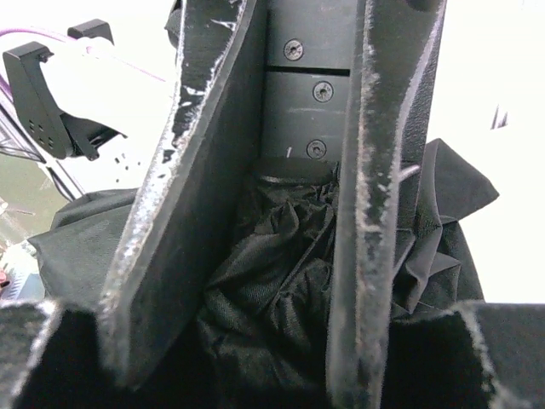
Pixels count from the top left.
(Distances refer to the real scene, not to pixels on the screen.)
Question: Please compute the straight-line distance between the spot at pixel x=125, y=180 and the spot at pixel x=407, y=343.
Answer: 15.5 inches

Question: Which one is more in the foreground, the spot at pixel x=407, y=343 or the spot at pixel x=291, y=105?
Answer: the spot at pixel x=407, y=343

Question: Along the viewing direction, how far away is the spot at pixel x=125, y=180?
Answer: It's roughly 15.3 inches from the lens.

